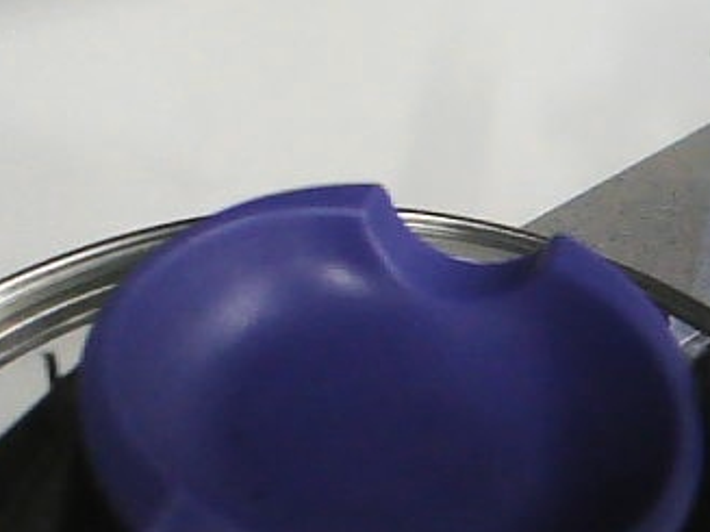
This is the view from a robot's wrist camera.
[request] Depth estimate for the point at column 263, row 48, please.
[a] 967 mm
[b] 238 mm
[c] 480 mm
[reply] c
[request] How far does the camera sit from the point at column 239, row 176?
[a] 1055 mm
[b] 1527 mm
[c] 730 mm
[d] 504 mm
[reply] d
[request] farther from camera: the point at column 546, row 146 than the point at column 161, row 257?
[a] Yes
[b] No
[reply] a
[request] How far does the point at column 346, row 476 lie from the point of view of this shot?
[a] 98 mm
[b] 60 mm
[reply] a
